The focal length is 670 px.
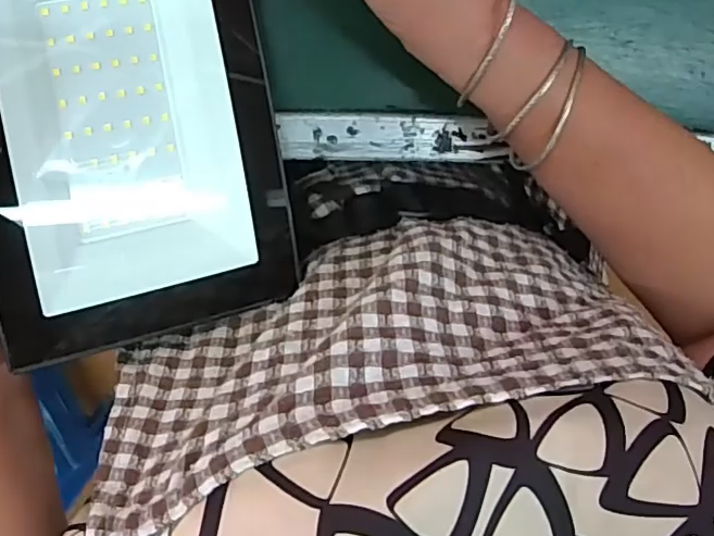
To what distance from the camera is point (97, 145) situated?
0.247m

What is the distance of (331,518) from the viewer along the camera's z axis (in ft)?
0.533

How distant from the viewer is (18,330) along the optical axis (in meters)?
0.227

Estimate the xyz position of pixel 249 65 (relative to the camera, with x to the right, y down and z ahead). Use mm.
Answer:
(-42, -85, 269)

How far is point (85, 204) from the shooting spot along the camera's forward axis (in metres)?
0.246

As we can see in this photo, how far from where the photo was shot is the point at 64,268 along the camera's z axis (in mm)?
239

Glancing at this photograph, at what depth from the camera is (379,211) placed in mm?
324

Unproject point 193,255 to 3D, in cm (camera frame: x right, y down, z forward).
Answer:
(-6.7, -0.5, 26.8)

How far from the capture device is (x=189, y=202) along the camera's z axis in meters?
0.270

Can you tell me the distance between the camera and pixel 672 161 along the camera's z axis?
262 millimetres

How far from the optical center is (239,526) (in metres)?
0.162
